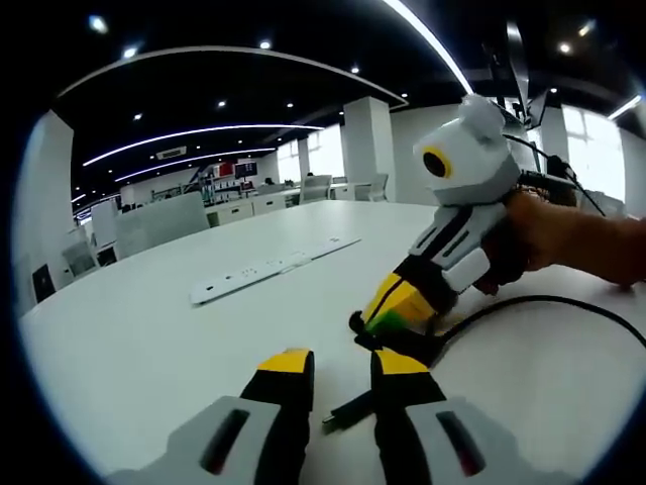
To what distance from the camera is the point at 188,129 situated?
328.6cm

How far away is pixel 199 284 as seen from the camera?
26.1 cm

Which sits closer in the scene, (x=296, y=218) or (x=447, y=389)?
(x=447, y=389)

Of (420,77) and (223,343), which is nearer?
(223,343)

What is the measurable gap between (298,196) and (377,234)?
92.98 inches

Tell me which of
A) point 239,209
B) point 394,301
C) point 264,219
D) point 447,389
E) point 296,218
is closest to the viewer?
point 447,389

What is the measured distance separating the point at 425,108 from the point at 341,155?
2.603 metres

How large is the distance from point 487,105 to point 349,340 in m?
0.204

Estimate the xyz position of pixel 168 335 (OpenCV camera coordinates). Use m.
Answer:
(-0.175, 0.091, 0.154)

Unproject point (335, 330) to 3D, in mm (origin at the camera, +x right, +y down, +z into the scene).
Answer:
(-1, 69, 168)

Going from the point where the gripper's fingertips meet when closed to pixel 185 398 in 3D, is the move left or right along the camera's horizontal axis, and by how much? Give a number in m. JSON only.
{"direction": "left", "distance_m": 0.105}

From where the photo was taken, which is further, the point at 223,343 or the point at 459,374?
the point at 223,343

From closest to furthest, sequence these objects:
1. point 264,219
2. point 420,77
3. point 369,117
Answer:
point 264,219 → point 420,77 → point 369,117

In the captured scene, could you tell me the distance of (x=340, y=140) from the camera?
533.6 centimetres

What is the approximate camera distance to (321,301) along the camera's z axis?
0.695 ft

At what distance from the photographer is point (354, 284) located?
0.240 metres

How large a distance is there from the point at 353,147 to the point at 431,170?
450.0 centimetres

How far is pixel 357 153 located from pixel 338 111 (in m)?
1.647

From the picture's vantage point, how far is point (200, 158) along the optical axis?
5.081 meters

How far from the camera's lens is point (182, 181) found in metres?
5.042

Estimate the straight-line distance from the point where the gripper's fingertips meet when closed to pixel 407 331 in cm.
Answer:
6.5

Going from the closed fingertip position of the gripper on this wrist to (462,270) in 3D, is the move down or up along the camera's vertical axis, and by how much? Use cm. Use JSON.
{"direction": "up", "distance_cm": 3.7}

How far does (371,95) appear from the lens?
12.077 feet

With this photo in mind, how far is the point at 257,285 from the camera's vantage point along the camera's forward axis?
10.11 inches

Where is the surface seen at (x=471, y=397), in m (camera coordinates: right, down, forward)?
(0.081, 0.090, 0.085)

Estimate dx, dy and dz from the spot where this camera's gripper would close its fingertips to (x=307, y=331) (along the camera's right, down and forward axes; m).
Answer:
(-0.022, 0.020, 0.044)

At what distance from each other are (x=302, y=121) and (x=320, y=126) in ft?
2.158
